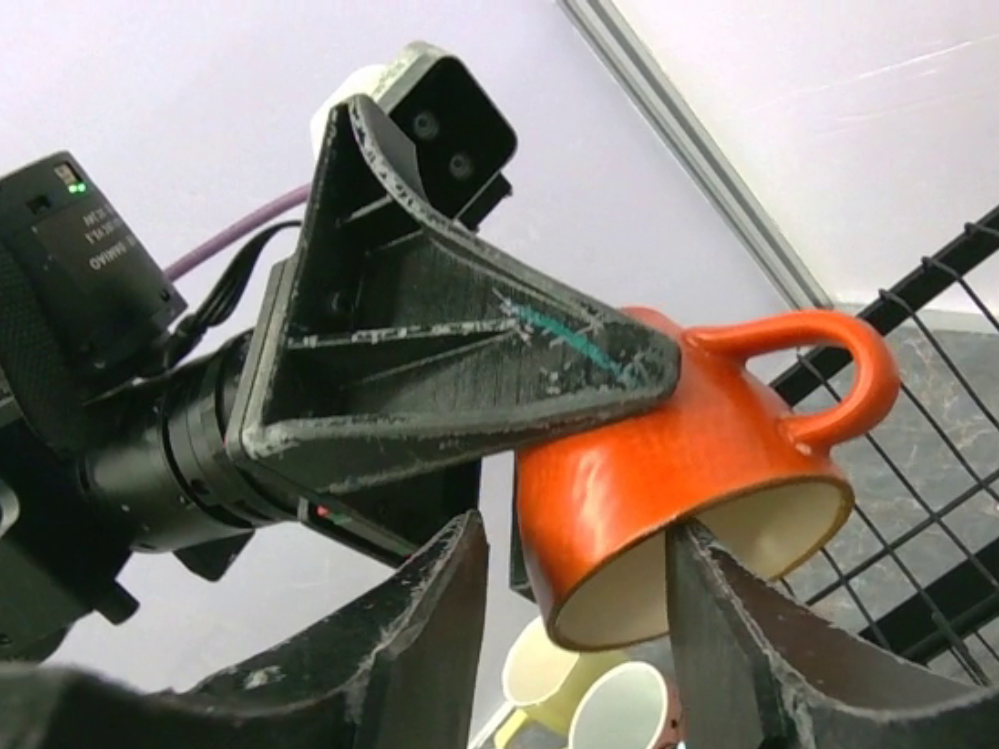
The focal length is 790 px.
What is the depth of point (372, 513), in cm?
17.6
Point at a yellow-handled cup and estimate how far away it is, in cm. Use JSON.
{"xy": [545, 673], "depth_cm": 57.6}
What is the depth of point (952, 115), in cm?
55.3
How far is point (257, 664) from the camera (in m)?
0.08
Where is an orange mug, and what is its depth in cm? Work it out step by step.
Location: (719, 460)
Edges: (518, 479), (848, 482)
Size in the image = √((848 − 518)² + (482 − 479)²) = 330 px
Physical size ≈ 6.1 cm
Distance = focal length × physical size ÷ size in the image = 790 × 6.1 ÷ 330 = 14.6 cm
